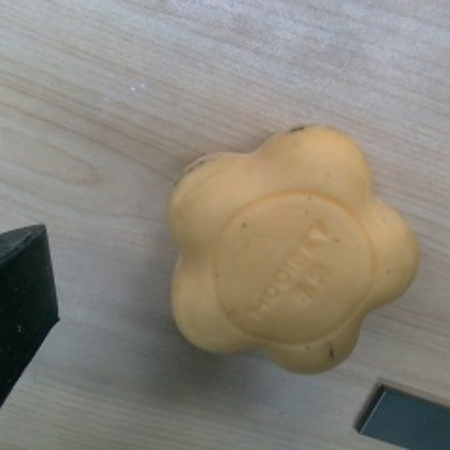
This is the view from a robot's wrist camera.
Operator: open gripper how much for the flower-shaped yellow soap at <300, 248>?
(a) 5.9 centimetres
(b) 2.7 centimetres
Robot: a
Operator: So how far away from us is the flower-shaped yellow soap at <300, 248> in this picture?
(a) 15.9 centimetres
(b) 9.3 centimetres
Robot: b
